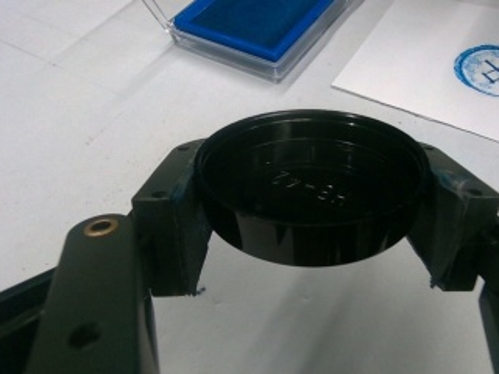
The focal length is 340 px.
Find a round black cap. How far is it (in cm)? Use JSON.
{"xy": [310, 186], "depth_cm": 9.0}
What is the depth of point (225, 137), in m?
0.09
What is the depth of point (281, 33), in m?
0.20
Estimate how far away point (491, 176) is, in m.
0.15
